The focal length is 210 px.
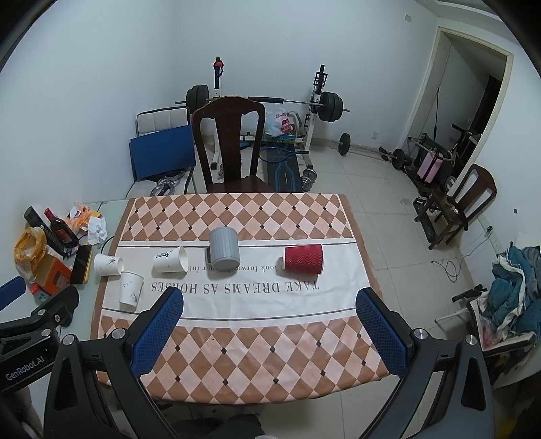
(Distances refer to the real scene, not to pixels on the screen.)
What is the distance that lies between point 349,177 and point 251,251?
188.4cm

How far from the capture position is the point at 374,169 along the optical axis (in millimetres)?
2313

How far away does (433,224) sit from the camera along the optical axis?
179.4 cm

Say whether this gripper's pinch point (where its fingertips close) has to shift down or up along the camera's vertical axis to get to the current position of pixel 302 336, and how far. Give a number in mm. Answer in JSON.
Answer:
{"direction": "down", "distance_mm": 237}

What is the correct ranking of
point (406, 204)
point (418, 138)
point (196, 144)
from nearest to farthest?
point (196, 144) < point (406, 204) < point (418, 138)

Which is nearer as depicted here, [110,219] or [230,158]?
[110,219]

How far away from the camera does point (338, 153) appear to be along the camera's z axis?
2.426 metres

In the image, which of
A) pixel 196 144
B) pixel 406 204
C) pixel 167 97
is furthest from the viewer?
pixel 406 204

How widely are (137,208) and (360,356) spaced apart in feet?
2.930

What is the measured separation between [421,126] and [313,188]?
2044 millimetres

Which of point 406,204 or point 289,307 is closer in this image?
point 289,307

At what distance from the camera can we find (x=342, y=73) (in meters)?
1.678

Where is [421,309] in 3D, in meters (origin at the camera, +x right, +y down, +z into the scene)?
(1.193, 0.630, 1.213)

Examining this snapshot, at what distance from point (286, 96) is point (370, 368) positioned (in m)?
2.343

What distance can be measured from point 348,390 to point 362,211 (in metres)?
1.506

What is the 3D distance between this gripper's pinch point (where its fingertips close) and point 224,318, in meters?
0.427

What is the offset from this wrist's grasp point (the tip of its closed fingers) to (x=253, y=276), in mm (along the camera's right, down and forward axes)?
(-42, 96, 445)

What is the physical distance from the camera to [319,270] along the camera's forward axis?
0.544 metres

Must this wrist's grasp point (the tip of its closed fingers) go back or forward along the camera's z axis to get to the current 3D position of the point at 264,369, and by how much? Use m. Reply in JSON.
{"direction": "forward", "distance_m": 0.290}

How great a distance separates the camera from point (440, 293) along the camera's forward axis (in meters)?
1.303

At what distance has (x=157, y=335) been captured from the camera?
3.23 inches

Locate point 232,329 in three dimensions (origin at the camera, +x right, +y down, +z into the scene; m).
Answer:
(-0.091, 0.252, 0.477)

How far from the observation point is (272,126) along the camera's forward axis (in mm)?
1849

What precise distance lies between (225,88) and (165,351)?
7.306 ft

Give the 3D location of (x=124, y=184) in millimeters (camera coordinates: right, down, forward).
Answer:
(-925, -288, 1089)

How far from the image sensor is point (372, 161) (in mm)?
2426

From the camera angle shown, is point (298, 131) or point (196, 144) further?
point (298, 131)
